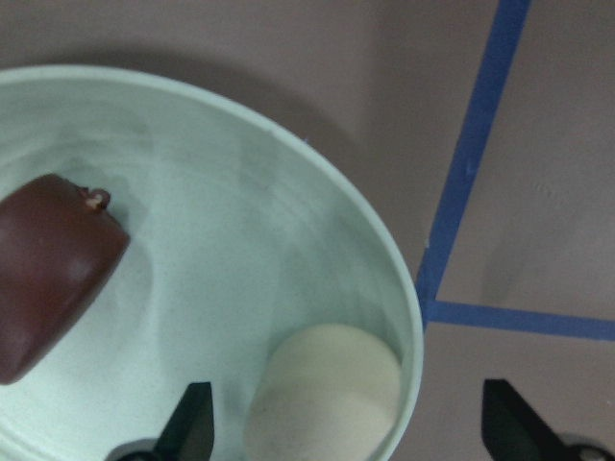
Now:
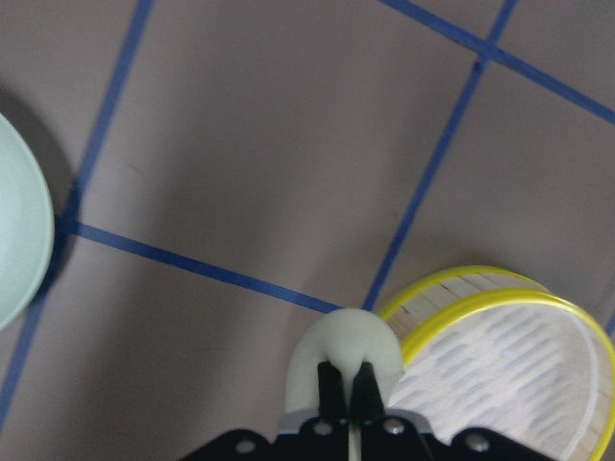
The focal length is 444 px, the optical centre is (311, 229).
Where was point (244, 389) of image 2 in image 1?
out of view
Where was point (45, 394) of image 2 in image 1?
out of view
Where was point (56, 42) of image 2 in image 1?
out of view
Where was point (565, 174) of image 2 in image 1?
out of view
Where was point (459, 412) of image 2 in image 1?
out of view
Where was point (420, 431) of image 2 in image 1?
on the gripper
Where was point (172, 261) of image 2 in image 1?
[597, 333]
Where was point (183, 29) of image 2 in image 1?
out of view
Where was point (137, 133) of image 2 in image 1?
[555, 116]
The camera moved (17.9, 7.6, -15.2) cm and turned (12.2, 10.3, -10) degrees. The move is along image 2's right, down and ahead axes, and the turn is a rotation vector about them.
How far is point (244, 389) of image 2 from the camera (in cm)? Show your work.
In image 1: out of view, so can't triangulate
Depth by eye ≈ 37.2 cm
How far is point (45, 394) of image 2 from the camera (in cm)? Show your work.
In image 1: out of view, so can't triangulate
Depth by eye ≈ 34.2 cm
